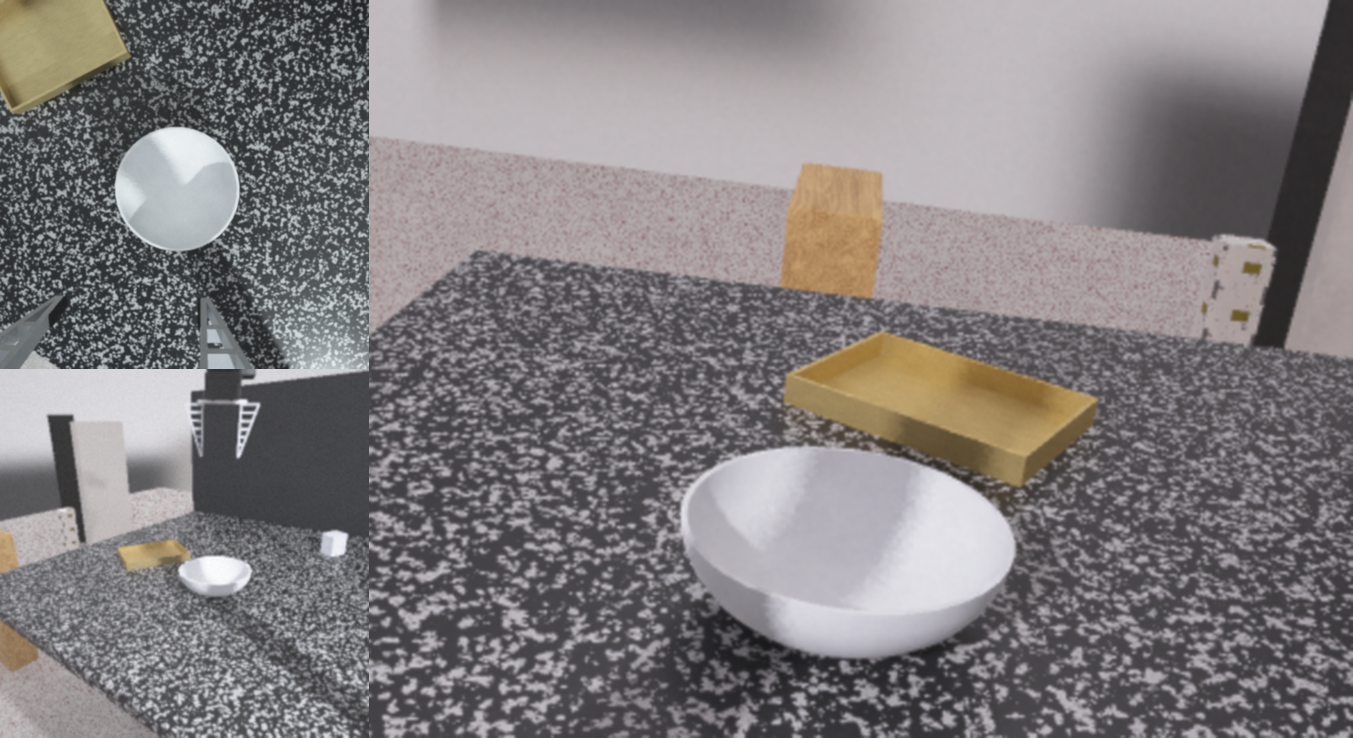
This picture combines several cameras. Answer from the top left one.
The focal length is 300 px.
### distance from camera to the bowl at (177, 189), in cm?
46.0cm

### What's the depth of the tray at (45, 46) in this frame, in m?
0.458m

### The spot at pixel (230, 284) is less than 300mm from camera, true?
no

